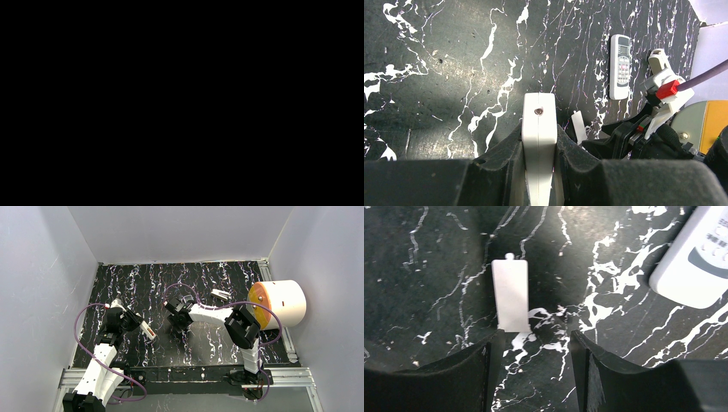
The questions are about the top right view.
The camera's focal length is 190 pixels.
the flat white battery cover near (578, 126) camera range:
0.35 meters
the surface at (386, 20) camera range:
0.17 meters
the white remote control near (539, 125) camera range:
0.11 meters
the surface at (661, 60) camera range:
0.47 meters
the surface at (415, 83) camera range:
0.19 meters
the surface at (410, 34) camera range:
0.19 meters
